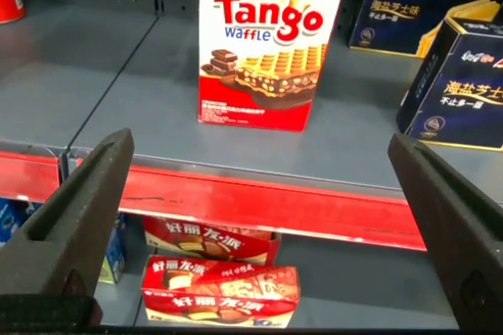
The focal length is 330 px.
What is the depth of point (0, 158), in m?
0.264
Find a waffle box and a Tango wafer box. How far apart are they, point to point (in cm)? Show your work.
Waffle box: at (269, 6), depth ≈ 22.9 cm
Tango wafer box: at (203, 292), depth ≈ 48.2 cm
Difference across the image ≈ 31.4 cm
Depth difference = 48.2 - 22.9 = 25.3 cm
Total distance = sqrt(difference across the image^2 + depth difference^2) = sqrt(31.4^2 + 25.3^2) = 40.3 cm
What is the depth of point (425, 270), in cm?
64.8
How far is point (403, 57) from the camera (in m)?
0.441
